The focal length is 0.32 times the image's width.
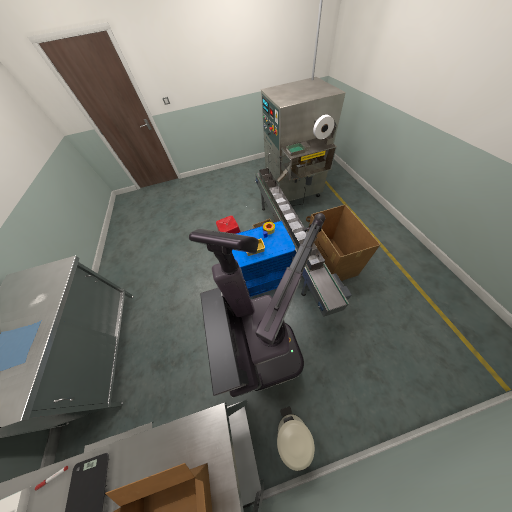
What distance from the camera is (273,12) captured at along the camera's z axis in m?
2.529

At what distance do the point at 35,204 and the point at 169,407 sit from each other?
2.653 meters

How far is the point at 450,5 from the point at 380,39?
79.2 cm

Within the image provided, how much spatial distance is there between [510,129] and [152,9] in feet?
12.672

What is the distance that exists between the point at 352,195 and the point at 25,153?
4.388 meters

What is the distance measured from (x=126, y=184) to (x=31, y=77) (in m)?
1.602

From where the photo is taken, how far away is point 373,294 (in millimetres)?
2163

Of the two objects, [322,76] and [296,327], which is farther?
[322,76]

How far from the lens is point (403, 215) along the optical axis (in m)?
2.641

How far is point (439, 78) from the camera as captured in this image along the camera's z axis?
6.019 ft

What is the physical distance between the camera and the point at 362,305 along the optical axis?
210.6 centimetres

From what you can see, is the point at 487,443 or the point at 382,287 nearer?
the point at 487,443

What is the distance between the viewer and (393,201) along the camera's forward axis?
8.963ft

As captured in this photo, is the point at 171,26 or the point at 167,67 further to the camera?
the point at 167,67

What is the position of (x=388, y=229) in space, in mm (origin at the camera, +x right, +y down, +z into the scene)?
(1864, -373, 2654)

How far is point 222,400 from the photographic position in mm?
1751

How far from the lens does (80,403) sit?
1436 millimetres

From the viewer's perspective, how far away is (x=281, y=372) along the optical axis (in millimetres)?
1599

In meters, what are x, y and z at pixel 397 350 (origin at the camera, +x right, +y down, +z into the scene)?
(1.376, 0.919, 1.834)

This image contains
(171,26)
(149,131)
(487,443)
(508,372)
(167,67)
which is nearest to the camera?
(487,443)

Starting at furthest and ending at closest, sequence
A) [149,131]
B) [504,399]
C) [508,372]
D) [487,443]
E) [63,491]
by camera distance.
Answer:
1. [149,131]
2. [508,372]
3. [504,399]
4. [487,443]
5. [63,491]

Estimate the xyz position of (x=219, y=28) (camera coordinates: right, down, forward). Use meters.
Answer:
(-0.485, -3.022, 2.506)

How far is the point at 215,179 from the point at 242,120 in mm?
1139
